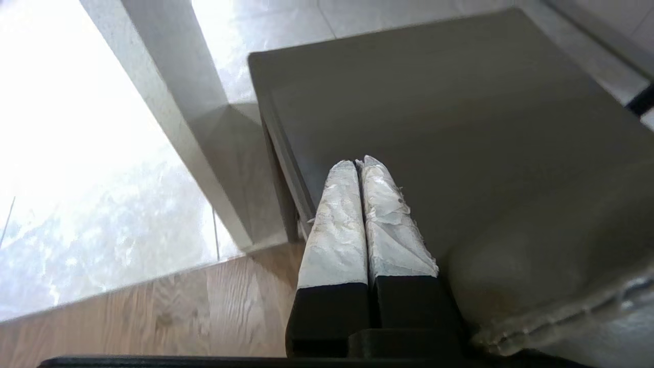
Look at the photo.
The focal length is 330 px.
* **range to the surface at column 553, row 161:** 0.320 meters
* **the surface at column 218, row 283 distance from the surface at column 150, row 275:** 0.193 meters
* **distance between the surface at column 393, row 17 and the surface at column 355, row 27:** 0.194 meters
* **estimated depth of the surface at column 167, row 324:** 0.825 meters
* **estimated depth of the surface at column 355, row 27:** 1.540 meters
